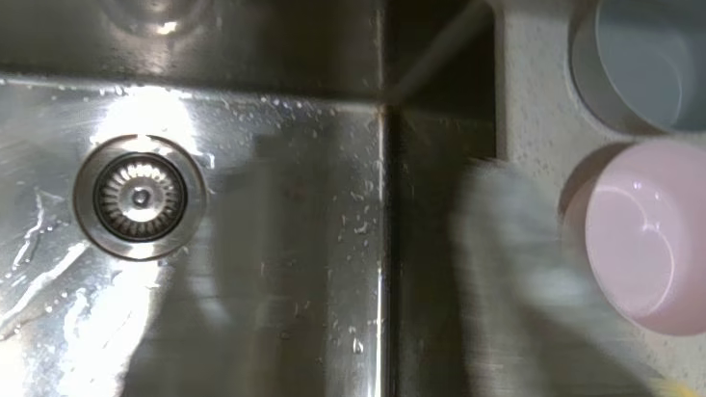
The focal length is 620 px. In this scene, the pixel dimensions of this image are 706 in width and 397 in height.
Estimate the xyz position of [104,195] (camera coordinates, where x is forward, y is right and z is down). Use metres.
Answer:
(0.566, -0.233, -0.003)

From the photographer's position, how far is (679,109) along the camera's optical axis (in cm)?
45.0

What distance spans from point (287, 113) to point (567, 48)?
0.897 ft

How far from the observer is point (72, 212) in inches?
21.95

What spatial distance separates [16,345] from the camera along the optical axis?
20.72 inches

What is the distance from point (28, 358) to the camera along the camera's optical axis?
0.53m

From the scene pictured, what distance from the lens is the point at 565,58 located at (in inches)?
17.62

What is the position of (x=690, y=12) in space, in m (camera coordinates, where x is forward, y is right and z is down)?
(0.457, 0.237, -0.131)

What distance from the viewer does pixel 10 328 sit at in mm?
528

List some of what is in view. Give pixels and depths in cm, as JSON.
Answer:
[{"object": "blue bowl", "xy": [683, 35], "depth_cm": 46.2}, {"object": "pink bowl", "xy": [683, 247], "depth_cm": 43.7}]

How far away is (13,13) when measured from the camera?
470mm

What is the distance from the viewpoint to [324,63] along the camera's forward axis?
547 mm

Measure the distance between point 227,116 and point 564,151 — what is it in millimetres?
320

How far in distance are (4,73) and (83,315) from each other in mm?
237

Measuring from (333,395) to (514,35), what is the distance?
0.35 meters
